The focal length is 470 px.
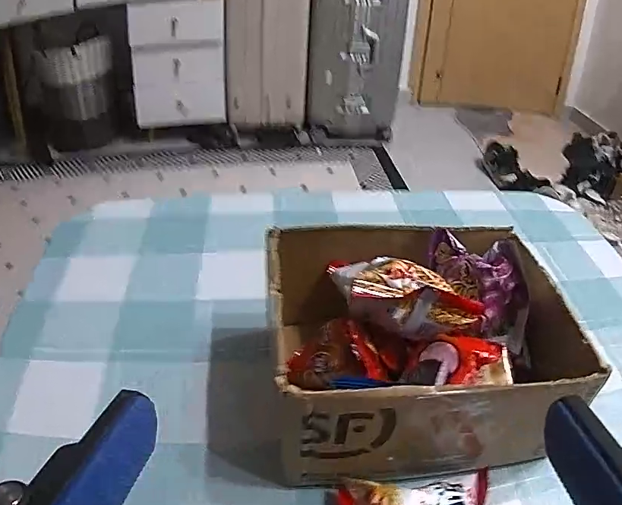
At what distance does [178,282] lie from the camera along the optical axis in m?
0.447

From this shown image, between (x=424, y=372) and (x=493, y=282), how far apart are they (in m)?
0.078

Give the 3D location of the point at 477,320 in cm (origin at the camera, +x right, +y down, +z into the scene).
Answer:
(11.4, 4.6, 30.5)

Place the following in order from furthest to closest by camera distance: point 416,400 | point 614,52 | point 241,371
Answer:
point 614,52, point 241,371, point 416,400

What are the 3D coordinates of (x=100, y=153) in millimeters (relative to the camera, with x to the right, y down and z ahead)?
(-831, -391, 1683)

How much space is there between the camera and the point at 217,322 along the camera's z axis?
40.5cm

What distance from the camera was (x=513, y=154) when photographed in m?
1.562

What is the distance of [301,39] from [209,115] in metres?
0.439

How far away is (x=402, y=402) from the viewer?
22.5cm

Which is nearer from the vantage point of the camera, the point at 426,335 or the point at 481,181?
the point at 426,335

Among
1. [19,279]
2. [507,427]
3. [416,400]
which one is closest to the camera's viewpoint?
[416,400]

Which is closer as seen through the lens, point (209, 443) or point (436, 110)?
point (209, 443)

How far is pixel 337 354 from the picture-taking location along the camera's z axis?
0.311 meters

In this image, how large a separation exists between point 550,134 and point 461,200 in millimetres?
1857

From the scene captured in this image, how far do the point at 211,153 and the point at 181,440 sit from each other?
1.480m

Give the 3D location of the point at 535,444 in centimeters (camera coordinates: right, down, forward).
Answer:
(15.0, 13.0, 27.1)

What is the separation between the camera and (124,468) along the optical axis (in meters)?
0.092

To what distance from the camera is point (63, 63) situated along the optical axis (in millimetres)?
1444

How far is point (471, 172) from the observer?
165.7cm

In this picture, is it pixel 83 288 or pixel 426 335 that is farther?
pixel 83 288

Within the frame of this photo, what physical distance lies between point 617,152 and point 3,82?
8.762ft

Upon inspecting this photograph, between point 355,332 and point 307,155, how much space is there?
4.754 feet

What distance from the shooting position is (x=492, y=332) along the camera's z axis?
1.038 feet
